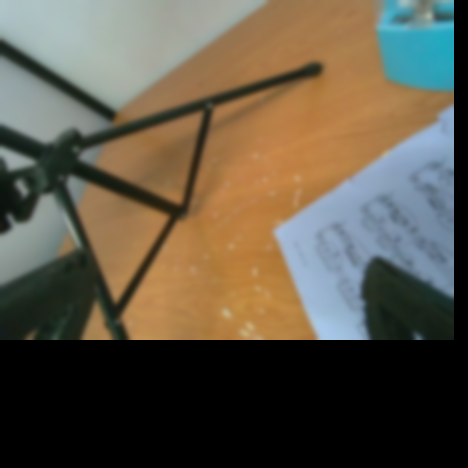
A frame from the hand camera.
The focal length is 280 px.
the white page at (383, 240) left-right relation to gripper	Right.
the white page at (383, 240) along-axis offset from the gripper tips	10 cm.
